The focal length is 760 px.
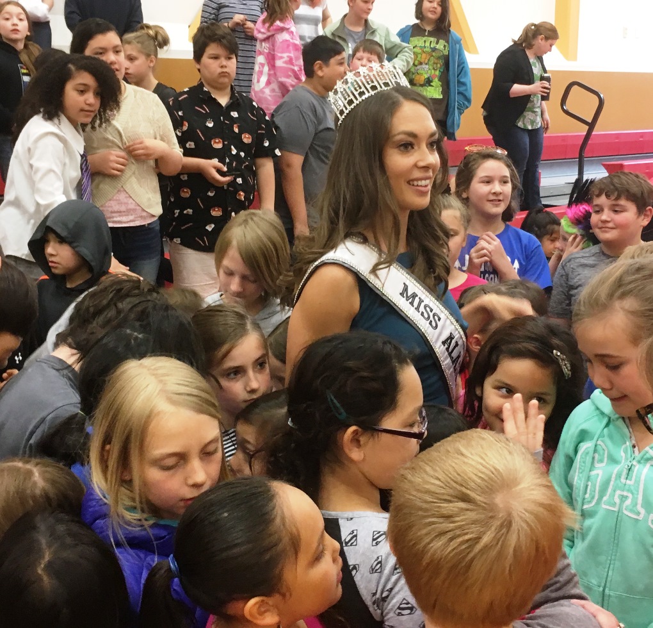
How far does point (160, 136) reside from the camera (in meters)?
3.29

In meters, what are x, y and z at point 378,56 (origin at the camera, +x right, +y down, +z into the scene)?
(0.30, -1.47, 4.35)

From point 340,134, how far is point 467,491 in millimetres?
992

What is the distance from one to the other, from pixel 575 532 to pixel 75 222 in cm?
172

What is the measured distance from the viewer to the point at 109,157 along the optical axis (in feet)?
10.2

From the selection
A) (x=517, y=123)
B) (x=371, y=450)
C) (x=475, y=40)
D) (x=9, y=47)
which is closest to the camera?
(x=371, y=450)

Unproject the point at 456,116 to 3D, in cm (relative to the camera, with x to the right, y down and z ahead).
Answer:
(96, -145, 560)

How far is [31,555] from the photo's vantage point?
1116 mm

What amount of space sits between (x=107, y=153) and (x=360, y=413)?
2.16m

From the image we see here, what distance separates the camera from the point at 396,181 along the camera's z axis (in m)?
1.70

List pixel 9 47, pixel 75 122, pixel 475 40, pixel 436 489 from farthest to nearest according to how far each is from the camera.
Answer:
pixel 475 40 > pixel 9 47 > pixel 75 122 > pixel 436 489

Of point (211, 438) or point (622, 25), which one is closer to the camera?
point (211, 438)

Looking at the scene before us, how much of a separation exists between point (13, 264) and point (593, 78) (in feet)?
31.5

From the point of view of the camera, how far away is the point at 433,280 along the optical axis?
184 cm

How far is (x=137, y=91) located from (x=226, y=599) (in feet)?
8.69

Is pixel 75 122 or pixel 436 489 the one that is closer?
pixel 436 489

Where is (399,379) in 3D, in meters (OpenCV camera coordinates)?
(0.13, 0.12, 1.39)

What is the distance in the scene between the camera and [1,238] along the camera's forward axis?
2908 mm

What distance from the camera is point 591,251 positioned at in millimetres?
2971

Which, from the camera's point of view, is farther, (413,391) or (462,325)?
(462,325)

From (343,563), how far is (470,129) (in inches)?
321

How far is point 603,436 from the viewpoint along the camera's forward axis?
160 cm

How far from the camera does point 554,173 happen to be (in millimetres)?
8477
